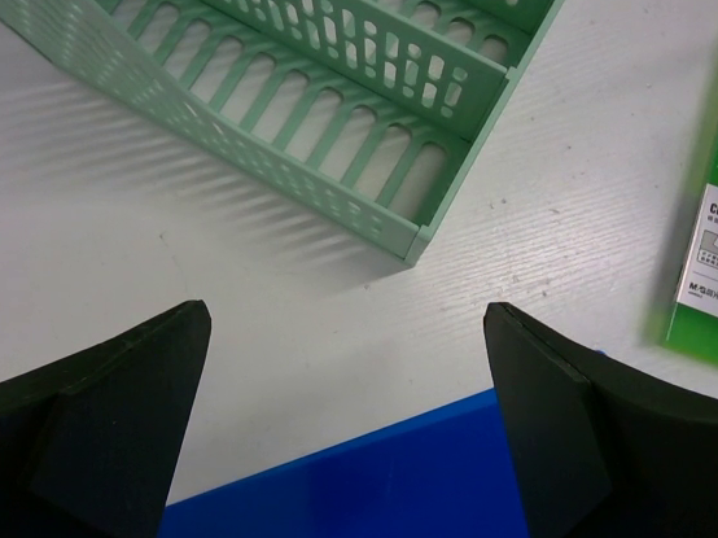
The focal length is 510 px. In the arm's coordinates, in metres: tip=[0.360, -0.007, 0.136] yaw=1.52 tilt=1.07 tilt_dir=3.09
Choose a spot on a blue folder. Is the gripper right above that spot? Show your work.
Blue folder: at (375, 490)
Where the gripper would land: (358, 330)
Gap right in the picture ≈ 0.008 m
Gap up in the picture ≈ -0.084 m
Picture right, in the arm's axes = (cos(yaw), sin(yaw)) = (cos(1.52), sin(1.52)) = (0.051, 0.999)
Picture up, in the arm's axes = (-sin(yaw), cos(yaw)) = (-0.999, 0.051)
Move = gap right * picture right + gap up * picture up = 0.008 * (0.051, 0.999) + (-0.084) * (-0.999, 0.051) = (0.084, 0.004) m
New position = tip + move = (0.360, -0.007) + (0.084, 0.004) = (0.444, -0.003) m
Length of the move = sqrt(0.084^2 + 0.004^2) = 0.084 m
Lined up (within 0.02 m)? 0.084 >= 0.02, so no
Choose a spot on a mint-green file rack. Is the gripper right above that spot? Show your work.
Mint-green file rack: at (337, 95)
Where the gripper would land: (358, 330)
Gap right in the picture ≈ -0.011 m
Gap up in the picture ≈ 0.139 m
Picture right, in the arm's axes = (cos(yaw), sin(yaw)) = (cos(1.52), sin(1.52)) = (0.051, 0.999)
Picture up, in the arm's axes = (-sin(yaw), cos(yaw)) = (-0.999, 0.051)
Move = gap right * picture right + gap up * picture up = -0.011 * (0.051, 0.999) + 0.139 * (-0.999, 0.051) = (-0.139, -0.004) m
New position = tip + move = (0.360, -0.007) + (-0.139, -0.004) = (0.221, -0.011) m
Length of the move = sqrt((-0.139)^2 + (-0.004)^2) = 0.139 m
Lined up (within 0.02 m)? 0.139 >= 0.02, so no
